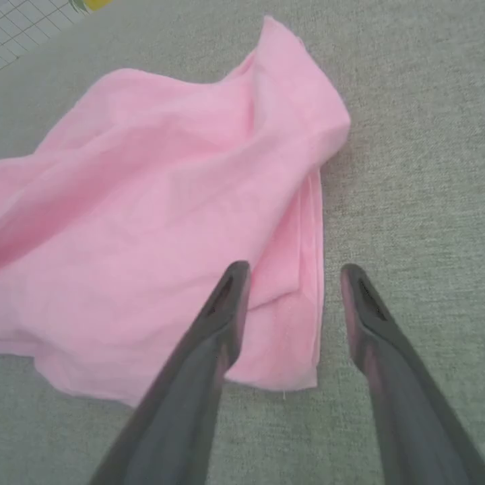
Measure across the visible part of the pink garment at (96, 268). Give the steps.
Physical size: about 17.1 cm
Endpoints: (80, 395), (122, 69)
Size in pixels = sqrt((122 - 80)^2 + (395 - 69)^2) = 329 px
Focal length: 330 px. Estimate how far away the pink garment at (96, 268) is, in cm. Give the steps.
Distance = focal length * physical size / size in pixels = 330 * 17.1 / 329 = 17.2 cm
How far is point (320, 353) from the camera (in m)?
0.130
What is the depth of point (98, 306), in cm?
14.1
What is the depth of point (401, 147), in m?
0.137
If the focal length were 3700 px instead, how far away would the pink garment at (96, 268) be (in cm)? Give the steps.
Distance = focal length * physical size / size in pixels = 3700 * 17.1 / 329 = 192.3 cm
